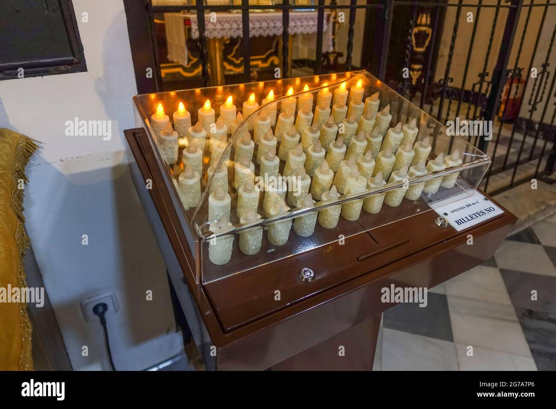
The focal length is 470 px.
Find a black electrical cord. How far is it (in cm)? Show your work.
Pixel: (101, 316)
Edge pixels: (99, 303), (113, 370)
Apparent size = sqrt((113 - 99)^2 + (370 - 303)^2) = 68 px
Physical size ≈ 20.2 cm
Distance = focal length * physical size / apparent size = 470 * 20.2 / 68 = 139.6 cm
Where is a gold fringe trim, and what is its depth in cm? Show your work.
Pixel: (23, 240)
Edge pixels: (20, 136), (25, 370)
Apparent size = sqrt((25 - 20)^2 + (370 - 136)^2) = 234 px
Physical size ≈ 43.5 cm
Distance = focal length * physical size / apparent size = 470 * 43.5 / 234 = 87.4 cm
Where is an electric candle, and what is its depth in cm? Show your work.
Pixel: (353, 189)
Edge pixels: (350, 220), (356, 166)
Apparent size = sqrt((356 - 350)^2 + (220 - 166)^2) = 54 px
Physical size ≈ 10.2 cm
Distance = focal length * physical size / apparent size = 470 * 10.2 / 54 = 88.8 cm
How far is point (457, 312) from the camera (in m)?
1.787
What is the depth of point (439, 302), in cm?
183.9
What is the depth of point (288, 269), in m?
0.798
